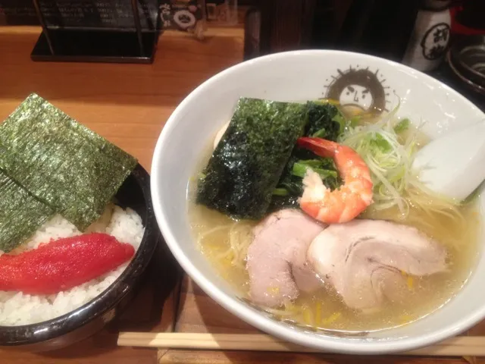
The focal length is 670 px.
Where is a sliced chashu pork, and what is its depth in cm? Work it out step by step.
Position in the image: (373, 260)
Opposite edges: (309, 262), (445, 257)
Apparent size = √((445 - 309)² + (262 - 257)²) = 136 px
Real size ≈ 7.7 cm
Distance = focal length · real size / apparent size = 670 · 7.7 / 136 = 37.9 cm
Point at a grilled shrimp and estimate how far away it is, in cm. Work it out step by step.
Position in the image: (342, 196)
Opposite edges: (329, 140), (341, 222)
Apparent size = √((341 - 329)² + (222 - 140)²) = 83 px
Real size ≈ 4.9 cm
Distance = focal length · real size / apparent size = 670 · 4.9 / 83 = 39.6 cm
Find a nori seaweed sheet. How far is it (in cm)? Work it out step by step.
Position in the image: (251, 157)
Opposite edges: (219, 210), (284, 102)
Apparent size = √((284 - 219)² + (210 - 102)²) = 126 px
Real size ≈ 7.7 cm
Distance = focal length · real size / apparent size = 670 · 7.7 / 126 = 40.9 cm
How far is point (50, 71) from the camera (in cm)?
52.8
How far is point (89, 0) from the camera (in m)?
0.524
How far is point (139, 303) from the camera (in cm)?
40.1
